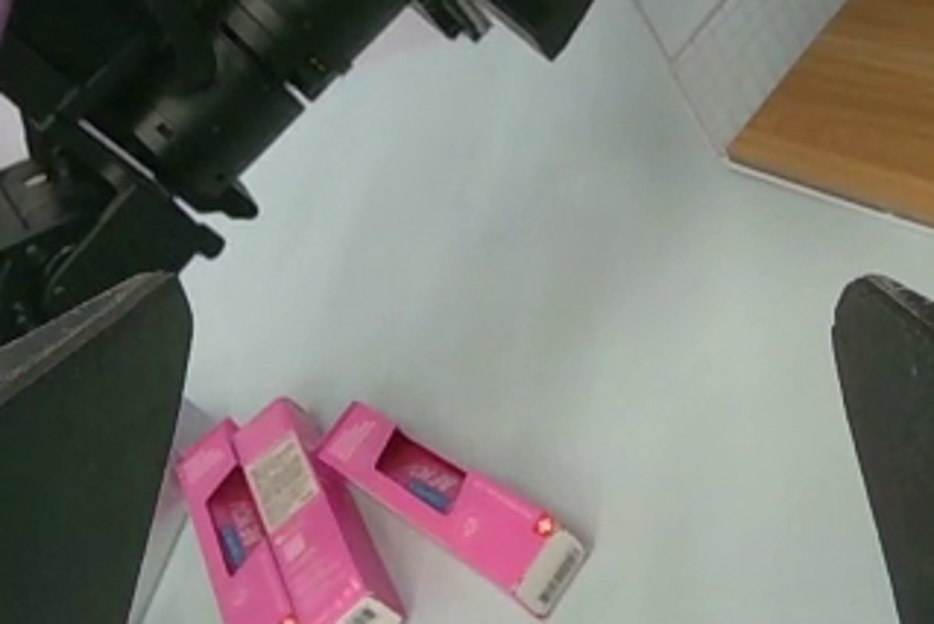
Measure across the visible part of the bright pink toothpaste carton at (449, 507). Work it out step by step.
Physical size ≈ 3.5 cm
Endpoints: (431, 534), (475, 471)
Apparent size = √((475 - 431)² + (534 - 471)²) = 77 px
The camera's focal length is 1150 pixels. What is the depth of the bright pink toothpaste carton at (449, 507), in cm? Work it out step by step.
Depth = focal length · physical size / apparent size = 1150 · 3.5 / 77 = 52.3 cm
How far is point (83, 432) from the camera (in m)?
0.115
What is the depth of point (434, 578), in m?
0.554
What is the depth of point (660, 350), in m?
0.578
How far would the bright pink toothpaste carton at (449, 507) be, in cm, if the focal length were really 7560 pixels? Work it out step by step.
Depth = focal length · physical size / apparent size = 7560 · 3.5 / 77 = 343.6 cm
